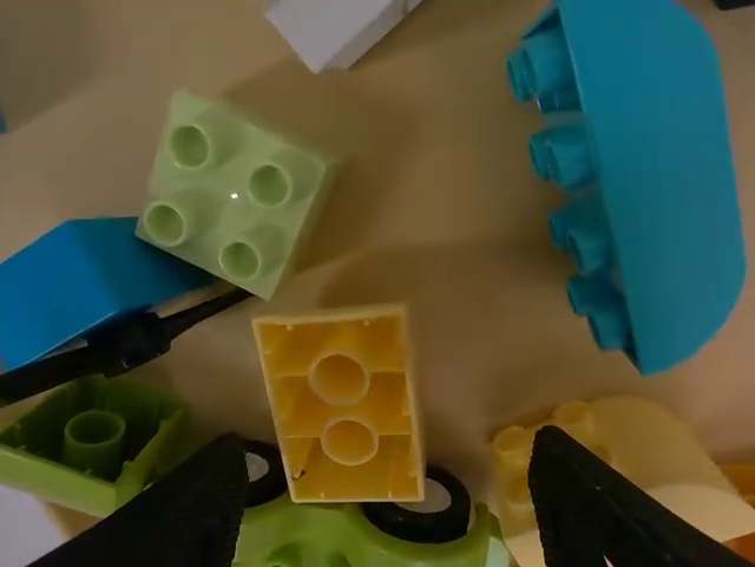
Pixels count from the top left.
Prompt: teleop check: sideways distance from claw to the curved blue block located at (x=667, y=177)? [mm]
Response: 43mm to the right or so.

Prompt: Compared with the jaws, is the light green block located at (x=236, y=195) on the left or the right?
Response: That's left.

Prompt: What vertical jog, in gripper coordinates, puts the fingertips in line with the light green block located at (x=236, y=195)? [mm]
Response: You'd move 50mm up.

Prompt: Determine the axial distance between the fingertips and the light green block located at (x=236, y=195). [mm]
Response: 18mm more.

